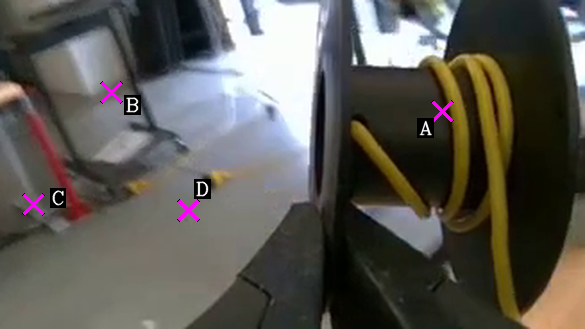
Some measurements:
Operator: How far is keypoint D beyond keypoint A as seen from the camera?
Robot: 2.51 m.
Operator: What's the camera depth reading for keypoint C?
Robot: 3.09 m.
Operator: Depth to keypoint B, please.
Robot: 4.19 m.
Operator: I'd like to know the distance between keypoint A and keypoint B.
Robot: 4.33 m.
